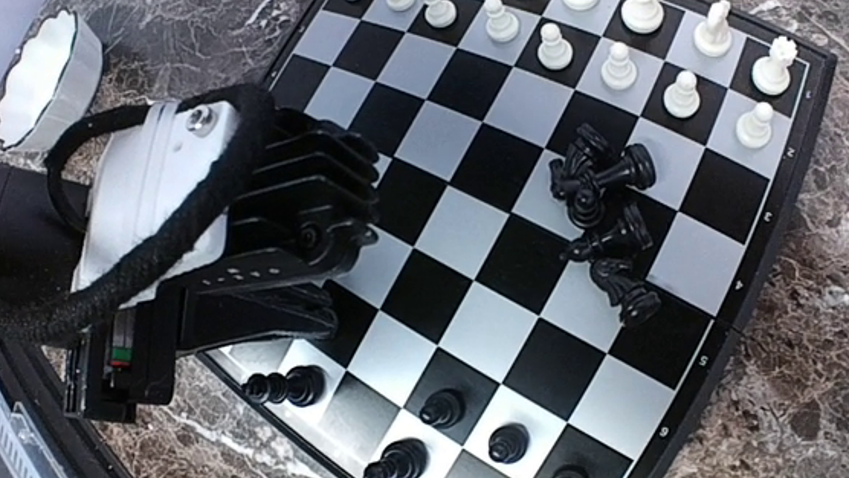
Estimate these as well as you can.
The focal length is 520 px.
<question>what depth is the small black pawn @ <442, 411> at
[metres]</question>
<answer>0.205 metres</answer>
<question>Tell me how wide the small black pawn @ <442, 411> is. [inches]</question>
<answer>0.7 inches</answer>
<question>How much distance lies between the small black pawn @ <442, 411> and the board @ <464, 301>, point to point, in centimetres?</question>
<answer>4.7 centimetres</answer>
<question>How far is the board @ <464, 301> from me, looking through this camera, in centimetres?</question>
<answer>21.9 centimetres</answer>
